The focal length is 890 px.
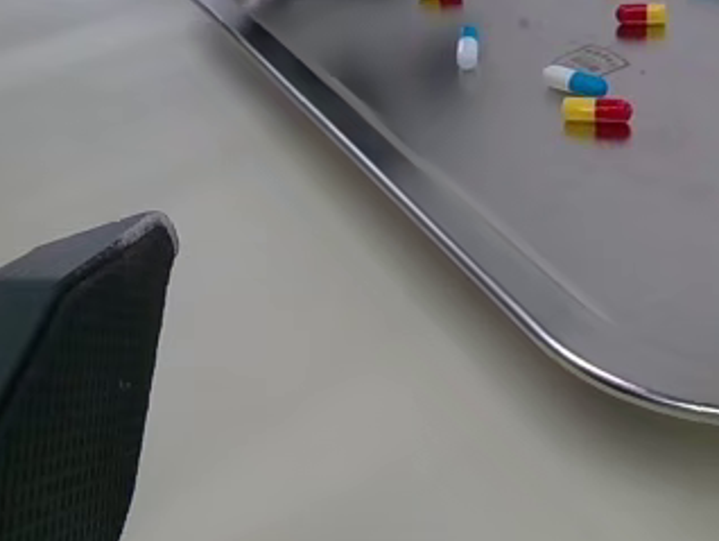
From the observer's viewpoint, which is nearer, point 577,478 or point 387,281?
point 577,478

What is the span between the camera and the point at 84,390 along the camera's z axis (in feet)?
0.253

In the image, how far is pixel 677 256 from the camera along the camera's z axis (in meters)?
0.204

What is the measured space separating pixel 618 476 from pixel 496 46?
0.593 ft

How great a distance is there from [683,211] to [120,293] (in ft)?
0.552

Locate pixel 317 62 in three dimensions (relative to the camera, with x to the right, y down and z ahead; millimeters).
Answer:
(-15, -73, 306)

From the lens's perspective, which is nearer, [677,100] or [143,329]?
[143,329]

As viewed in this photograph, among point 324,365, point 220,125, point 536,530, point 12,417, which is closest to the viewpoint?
point 12,417

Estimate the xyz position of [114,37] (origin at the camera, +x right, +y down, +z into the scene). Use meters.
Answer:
(-0.099, -0.094, 0.351)

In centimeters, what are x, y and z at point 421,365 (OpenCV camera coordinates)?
(1.3, 2.0, 18.9)

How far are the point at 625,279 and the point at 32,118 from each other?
0.214m

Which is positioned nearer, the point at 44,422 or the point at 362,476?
the point at 44,422

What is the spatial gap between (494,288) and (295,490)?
0.177ft

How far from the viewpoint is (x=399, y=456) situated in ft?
0.564

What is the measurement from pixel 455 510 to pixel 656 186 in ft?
0.361

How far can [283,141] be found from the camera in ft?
0.886

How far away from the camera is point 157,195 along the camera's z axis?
0.258 metres

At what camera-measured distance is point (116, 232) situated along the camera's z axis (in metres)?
0.093

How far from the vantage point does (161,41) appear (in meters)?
0.340

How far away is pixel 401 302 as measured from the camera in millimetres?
205

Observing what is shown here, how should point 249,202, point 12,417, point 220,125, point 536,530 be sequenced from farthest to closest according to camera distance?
point 220,125
point 249,202
point 536,530
point 12,417

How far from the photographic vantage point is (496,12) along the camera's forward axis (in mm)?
320

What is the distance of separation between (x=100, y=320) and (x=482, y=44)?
24.6 centimetres
